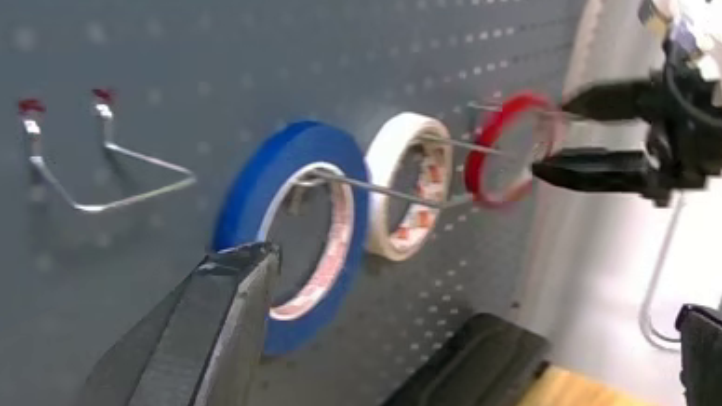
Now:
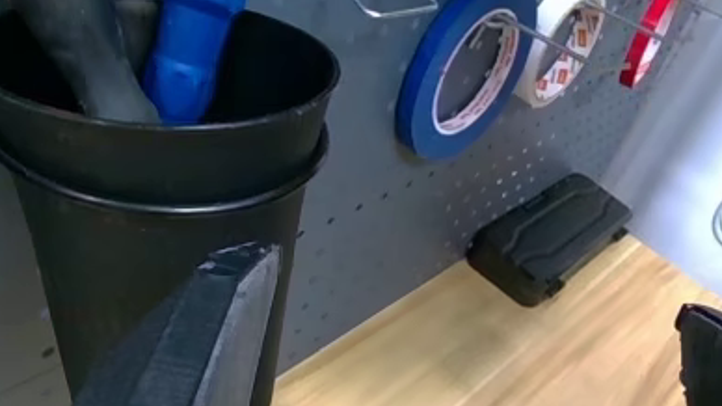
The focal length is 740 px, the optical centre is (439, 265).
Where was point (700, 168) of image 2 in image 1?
[612, 273]
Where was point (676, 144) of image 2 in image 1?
[581, 254]
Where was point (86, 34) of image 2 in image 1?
out of view
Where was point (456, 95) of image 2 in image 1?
[289, 272]
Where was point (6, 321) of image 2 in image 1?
out of view
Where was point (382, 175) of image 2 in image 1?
hidden
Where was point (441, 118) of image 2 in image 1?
[276, 302]
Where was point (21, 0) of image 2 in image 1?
out of view
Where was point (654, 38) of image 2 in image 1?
[516, 157]
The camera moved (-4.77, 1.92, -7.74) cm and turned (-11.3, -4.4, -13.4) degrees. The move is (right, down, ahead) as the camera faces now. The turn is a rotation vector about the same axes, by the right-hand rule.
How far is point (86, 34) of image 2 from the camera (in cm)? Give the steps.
In image 1: out of view, so can't triangulate
Estimated depth ≈ 17.7 cm
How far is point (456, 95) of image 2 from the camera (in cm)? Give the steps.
In image 1: (289, 272)
Lens distortion: small
With the camera's turn undone = (289, 272) rotated by (11.3, 4.4, 13.4) degrees = (364, 97)
Disparity in x = 364 − 456 = -92 px
Pixels from centre = 364 − 439 = -75 px
Depth = (focal length × move right − pixels from centre × move ahead) / disparity = (740 × (-4.77) − (-75) × (-7.74)) / (-92) = (-3529.8 − 580.5) / (-92) = -4110.3 / (-92) = 44.7 cm
